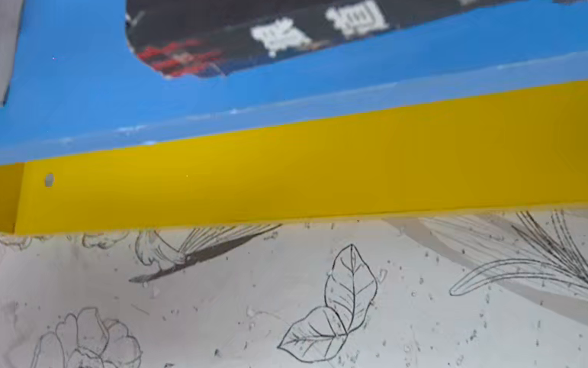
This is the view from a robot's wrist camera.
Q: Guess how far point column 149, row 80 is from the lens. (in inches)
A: Roughly 6.3 inches.
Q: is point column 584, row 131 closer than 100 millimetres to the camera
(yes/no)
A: No.
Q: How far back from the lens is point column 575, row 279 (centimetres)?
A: Estimated at 21.7 centimetres.
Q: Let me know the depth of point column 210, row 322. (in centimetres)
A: About 30.2 centimetres from the camera.
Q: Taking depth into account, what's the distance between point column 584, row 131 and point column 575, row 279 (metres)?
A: Approximately 0.061 metres.
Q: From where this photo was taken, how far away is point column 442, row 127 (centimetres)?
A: Its depth is about 25.1 centimetres.
